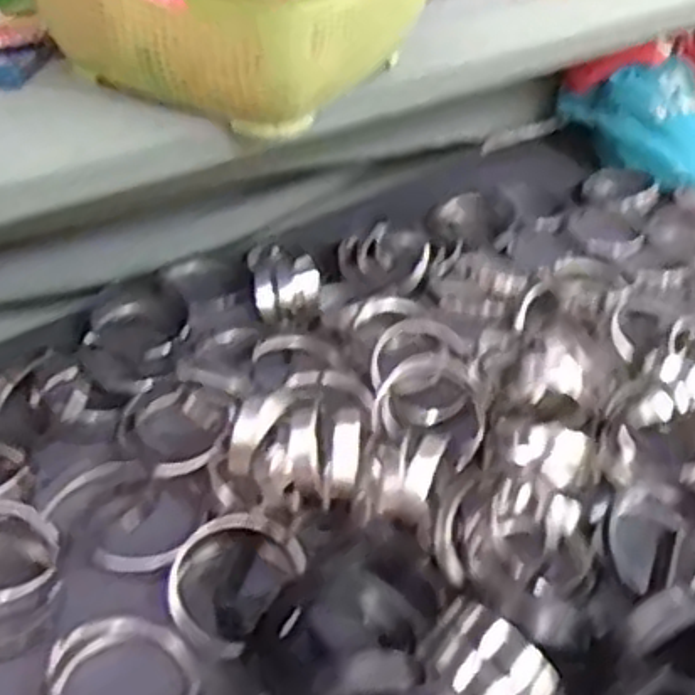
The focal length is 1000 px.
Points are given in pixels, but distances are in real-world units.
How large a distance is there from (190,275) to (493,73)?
0.982 feet

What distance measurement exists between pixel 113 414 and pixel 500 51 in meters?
0.392

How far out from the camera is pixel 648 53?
937 millimetres

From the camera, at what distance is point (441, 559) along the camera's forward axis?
1.864ft

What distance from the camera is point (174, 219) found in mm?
851

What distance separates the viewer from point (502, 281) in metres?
0.779

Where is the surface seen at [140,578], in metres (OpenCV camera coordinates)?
(-0.113, 0.125, 0.574)

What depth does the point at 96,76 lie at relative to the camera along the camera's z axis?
673 mm

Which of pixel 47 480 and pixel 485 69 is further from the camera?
pixel 485 69

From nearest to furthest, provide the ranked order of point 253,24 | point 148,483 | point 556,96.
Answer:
point 253,24 < point 148,483 < point 556,96

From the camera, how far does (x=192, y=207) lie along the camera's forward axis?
85.7cm

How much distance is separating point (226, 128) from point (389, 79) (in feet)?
0.452

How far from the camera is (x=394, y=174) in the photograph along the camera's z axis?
3.391ft

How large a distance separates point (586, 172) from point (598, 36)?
18.8cm

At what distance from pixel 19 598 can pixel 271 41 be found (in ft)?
1.061

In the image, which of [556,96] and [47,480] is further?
[556,96]

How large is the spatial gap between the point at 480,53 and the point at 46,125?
0.322 m

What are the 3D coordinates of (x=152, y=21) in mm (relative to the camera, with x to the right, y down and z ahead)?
(-113, -189, 566)

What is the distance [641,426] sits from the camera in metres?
0.631

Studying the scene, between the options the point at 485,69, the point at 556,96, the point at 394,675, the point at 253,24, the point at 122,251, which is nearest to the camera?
the point at 394,675

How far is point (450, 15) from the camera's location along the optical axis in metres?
0.793

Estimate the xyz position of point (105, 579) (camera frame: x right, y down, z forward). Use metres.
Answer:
(-0.131, 0.124, 0.569)

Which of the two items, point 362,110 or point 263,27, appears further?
point 362,110
